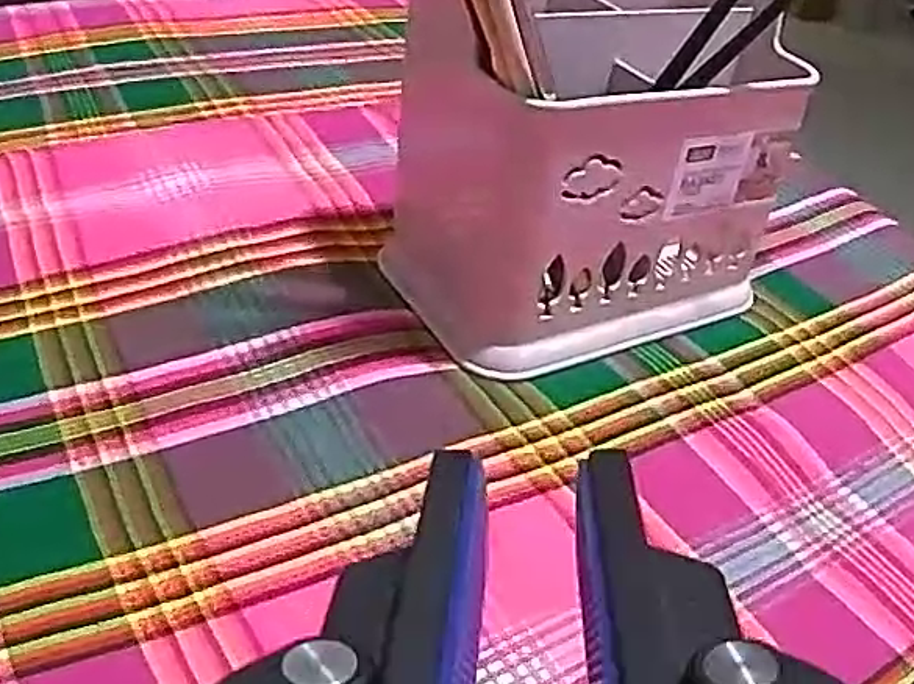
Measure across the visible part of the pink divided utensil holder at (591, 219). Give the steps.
Real span ≈ 15.5 cm
Edge pixels: (401, 139), (785, 176)
Span in the image = √((785 − 401)² + (176 − 139)²) = 386 px
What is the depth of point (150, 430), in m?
0.294
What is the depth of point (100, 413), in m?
0.295
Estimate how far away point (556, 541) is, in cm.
28.7
